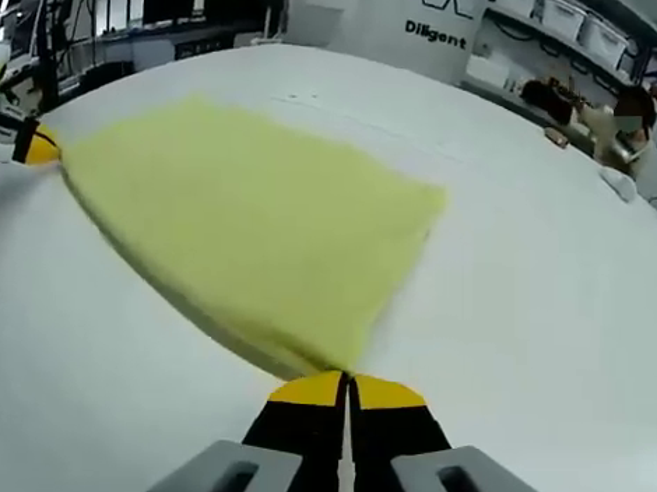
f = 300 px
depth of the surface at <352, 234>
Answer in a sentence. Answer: From the lens, the surface at <352, 234> is about 198 mm away.
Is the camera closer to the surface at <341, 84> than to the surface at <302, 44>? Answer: yes
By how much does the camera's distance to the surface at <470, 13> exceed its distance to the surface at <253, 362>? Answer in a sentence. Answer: From the camera, the surface at <470, 13> is more distant than the surface at <253, 362> by 1455 mm.
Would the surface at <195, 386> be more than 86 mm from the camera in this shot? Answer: yes
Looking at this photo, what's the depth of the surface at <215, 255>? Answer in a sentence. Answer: In camera coordinates, the surface at <215, 255> has a depth of 168 mm.
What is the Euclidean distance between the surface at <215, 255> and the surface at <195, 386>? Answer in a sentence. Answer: The surface at <215, 255> and the surface at <195, 386> sit about 79 mm from each other.
